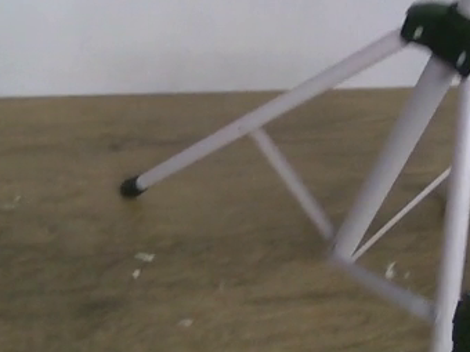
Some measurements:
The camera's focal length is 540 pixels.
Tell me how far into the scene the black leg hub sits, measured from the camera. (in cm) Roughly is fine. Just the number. 31
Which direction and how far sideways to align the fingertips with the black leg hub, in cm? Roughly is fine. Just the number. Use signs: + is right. 15
